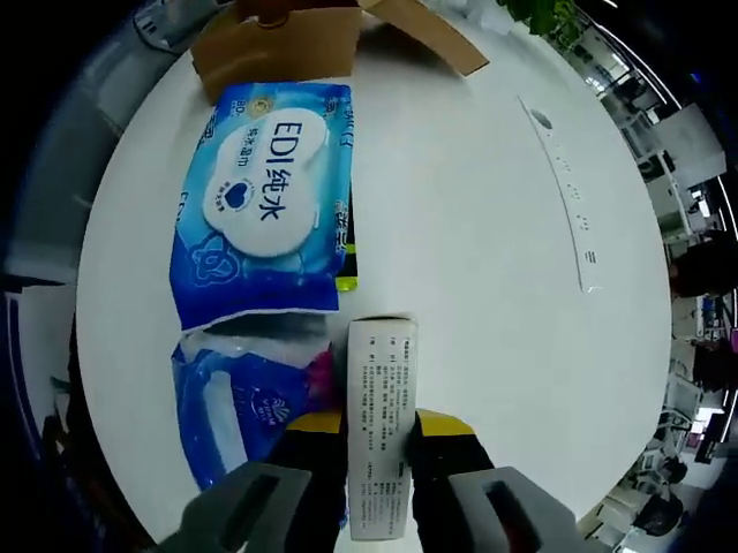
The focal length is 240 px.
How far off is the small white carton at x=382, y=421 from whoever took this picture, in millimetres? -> 87 millimetres.
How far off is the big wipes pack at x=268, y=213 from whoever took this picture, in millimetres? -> 118 millimetres.
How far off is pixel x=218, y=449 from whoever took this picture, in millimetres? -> 76 millimetres.
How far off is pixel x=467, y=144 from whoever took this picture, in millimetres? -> 189 millimetres.
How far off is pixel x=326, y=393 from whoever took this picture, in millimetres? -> 106 millimetres.
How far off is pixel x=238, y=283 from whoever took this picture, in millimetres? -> 112 millimetres.
